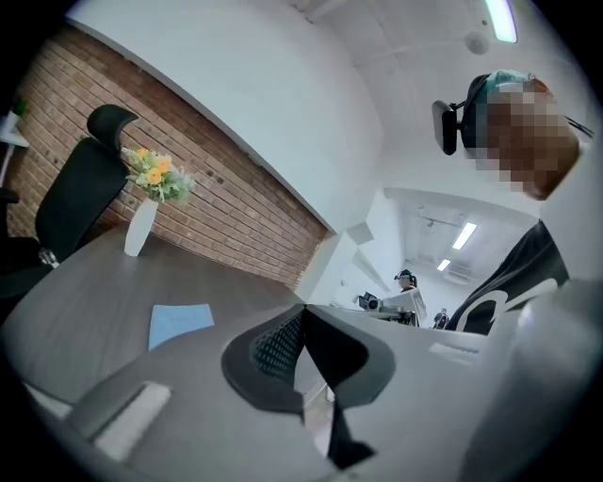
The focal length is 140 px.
Query: Is the spot at pixel 417,251 further away from the camera than the spot at pixel 423,185?
Result: yes
Query: Tell me how far into the scene the spot at pixel 279,199 sits, measured from the camera.
Result: 39.4 inches
Query: State how much farther from the camera the spot at pixel 409,174 is than the spot at pixel 295,174.
Result: 12.0 inches
